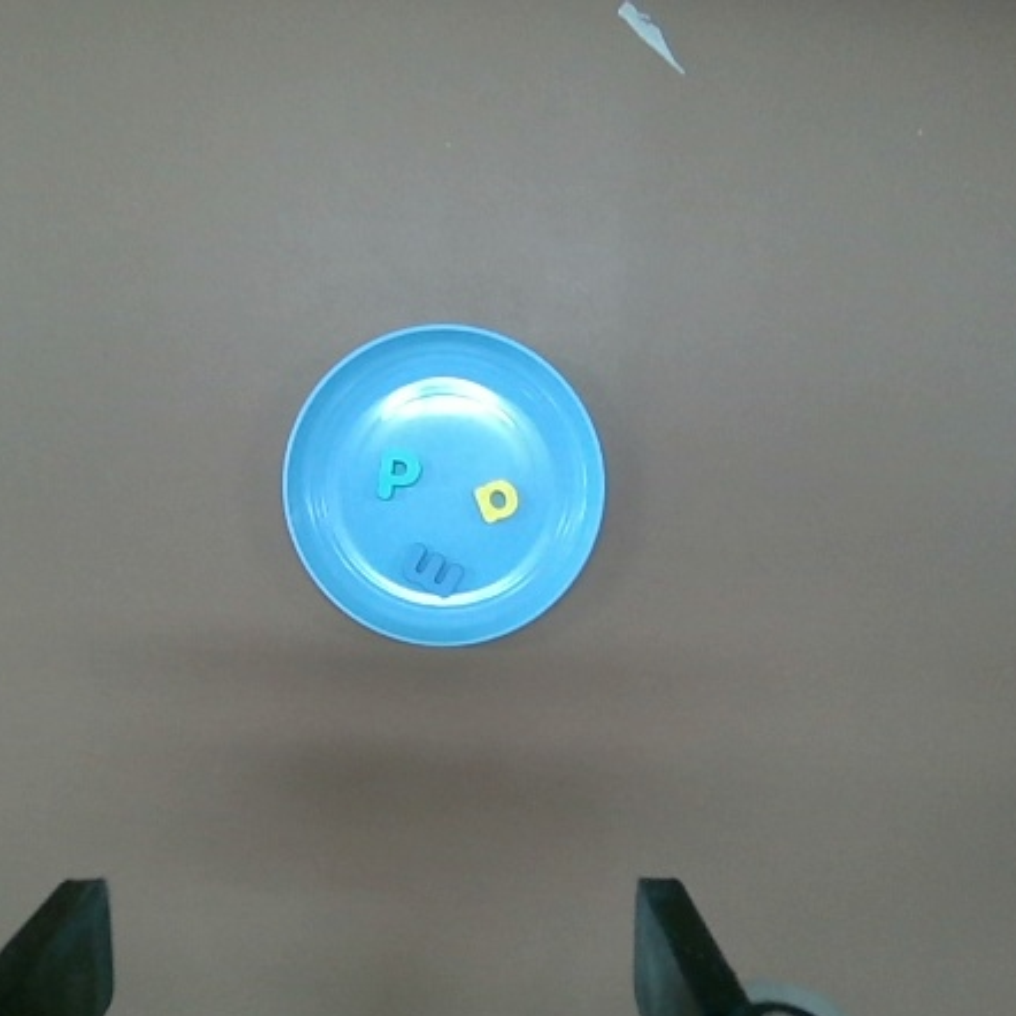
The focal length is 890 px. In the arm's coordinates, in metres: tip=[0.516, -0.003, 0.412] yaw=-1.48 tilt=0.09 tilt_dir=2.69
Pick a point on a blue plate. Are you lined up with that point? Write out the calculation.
Blue plate: at (355, 578)
Spot straight below the gripper: (445, 555)
Error right in the picture ≈ -0.056 m
Error up in the picture ≈ -0.013 m
Picture right, in the arm's axes = (cos(yaw), sin(yaw)) = (cos(-1.48), sin(-1.48)) = (0.091, -0.996)
Picture up, in the arm's axes = (-sin(yaw), cos(yaw)) = (0.996, 0.091)
Move = error right * picture right + error up * picture up = -0.056 * (0.091, -0.996) + (-0.013) * (0.996, 0.091) = (-0.018, 0.055) m
New position = tip + move = (0.516, -0.003) + (-0.018, 0.055) = (0.498, 0.052) m
Length of the move = sqrt((-0.018)^2 + 0.055^2) = 0.058 m
Lined up (within 0.02 m)? 0.058 >= 0.02, so no
